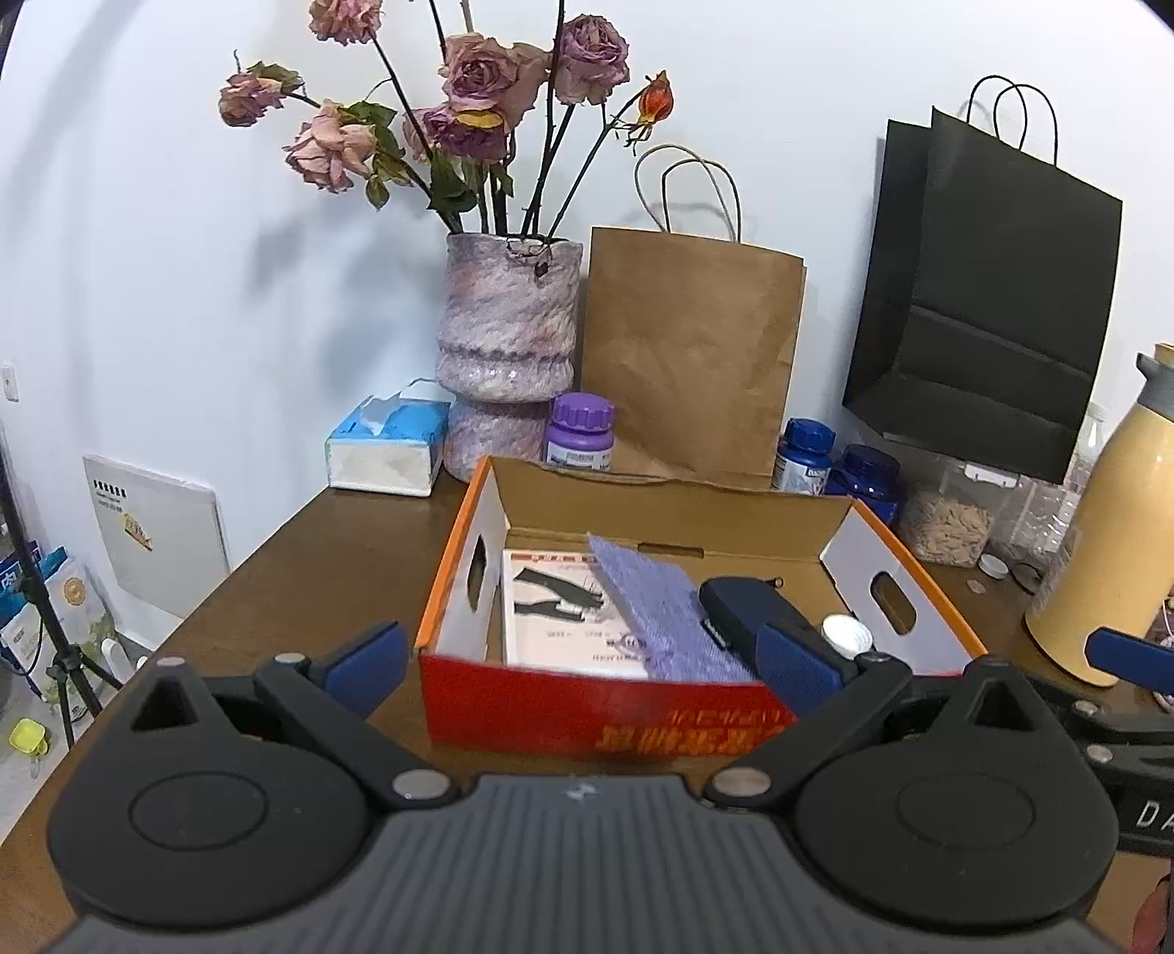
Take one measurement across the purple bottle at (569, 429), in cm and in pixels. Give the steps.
Physical span ≈ 5.9 cm
Edge pixels: (546, 428), (612, 433)
Apparent span = √((612 - 546)² + (433 - 428)²) = 66 px
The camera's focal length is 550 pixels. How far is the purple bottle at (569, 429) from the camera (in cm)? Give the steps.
Depth = focal length × physical span / apparent span = 550 × 5.9 / 66 = 49.2 cm
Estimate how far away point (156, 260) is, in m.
0.571
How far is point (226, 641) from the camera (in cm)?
28.8
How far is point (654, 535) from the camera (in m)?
0.456
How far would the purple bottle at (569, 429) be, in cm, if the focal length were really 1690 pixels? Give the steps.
Depth = focal length × physical span / apparent span = 1690 × 5.9 / 66 = 151.1 cm
